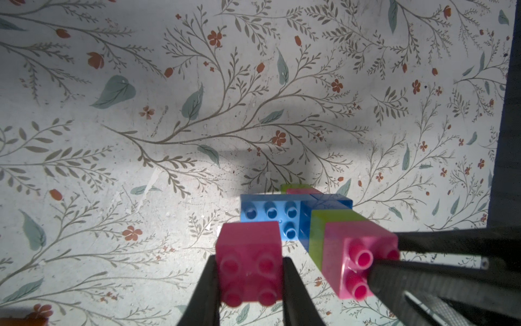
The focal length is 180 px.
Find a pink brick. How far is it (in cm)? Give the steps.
Location: (250, 262)
Endpoints: (217, 265), (282, 263)
Apparent span = √((282 - 217)² + (265 - 263)²) = 65 px
Actual span ≈ 2.9 cm
Distance from the camera = focal length × actual span / apparent span = 180 × 2.9 / 65 = 8.0 cm
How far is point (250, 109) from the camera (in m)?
0.18
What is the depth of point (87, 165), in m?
0.15
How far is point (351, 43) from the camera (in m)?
0.21
